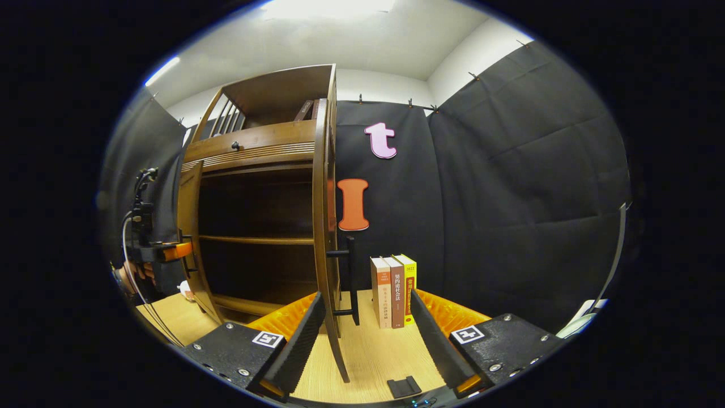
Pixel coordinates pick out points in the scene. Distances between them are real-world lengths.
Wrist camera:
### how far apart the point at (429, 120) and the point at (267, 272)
About 1591 mm

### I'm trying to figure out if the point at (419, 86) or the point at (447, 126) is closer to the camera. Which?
The point at (447, 126)

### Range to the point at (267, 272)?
About 790 mm

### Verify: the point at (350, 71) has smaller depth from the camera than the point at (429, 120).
No

